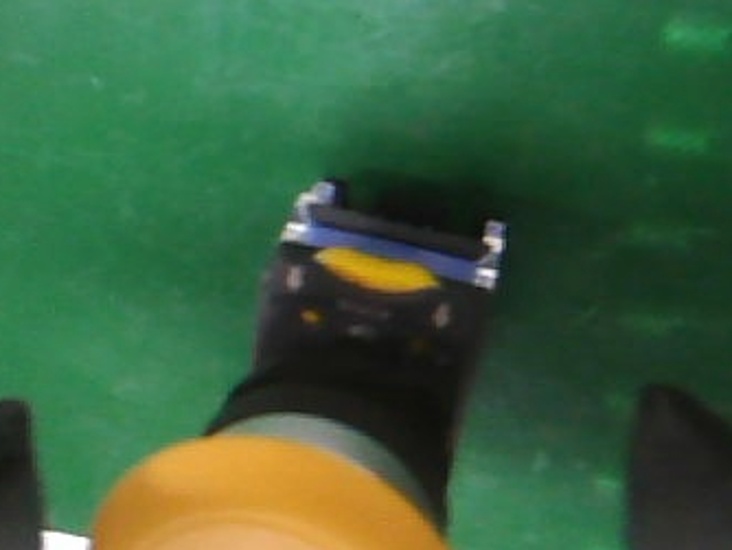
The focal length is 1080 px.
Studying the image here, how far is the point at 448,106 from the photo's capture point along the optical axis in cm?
15.3

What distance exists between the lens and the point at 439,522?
11.7 cm

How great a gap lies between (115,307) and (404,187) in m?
0.054

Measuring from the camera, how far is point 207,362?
0.589ft

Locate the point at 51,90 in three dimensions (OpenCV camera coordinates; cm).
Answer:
(-4.9, -2.8, 16.4)

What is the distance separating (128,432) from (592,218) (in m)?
0.088

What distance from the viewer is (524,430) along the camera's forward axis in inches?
6.85

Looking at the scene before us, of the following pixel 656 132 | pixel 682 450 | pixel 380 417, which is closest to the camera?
pixel 682 450

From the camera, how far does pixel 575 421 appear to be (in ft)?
0.563

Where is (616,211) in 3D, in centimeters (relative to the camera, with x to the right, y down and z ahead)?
(3.6, -0.9, 15.5)

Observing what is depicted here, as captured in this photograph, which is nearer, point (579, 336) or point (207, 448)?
point (207, 448)

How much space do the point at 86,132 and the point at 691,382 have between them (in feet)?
0.326

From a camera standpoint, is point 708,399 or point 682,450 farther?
point 708,399

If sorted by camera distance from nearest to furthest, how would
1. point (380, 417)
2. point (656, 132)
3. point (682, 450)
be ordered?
point (682, 450) < point (380, 417) < point (656, 132)

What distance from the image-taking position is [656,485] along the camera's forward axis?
0.101 metres

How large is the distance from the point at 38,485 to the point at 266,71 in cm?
7.8

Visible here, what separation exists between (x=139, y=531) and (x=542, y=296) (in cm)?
7.6

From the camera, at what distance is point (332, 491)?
0.105m

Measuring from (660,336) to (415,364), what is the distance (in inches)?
1.89

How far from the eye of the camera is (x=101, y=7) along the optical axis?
6.16 inches

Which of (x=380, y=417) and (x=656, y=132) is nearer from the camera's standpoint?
(x=380, y=417)

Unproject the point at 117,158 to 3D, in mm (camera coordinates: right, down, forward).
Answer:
(-39, -18, 167)

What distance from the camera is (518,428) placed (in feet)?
0.571
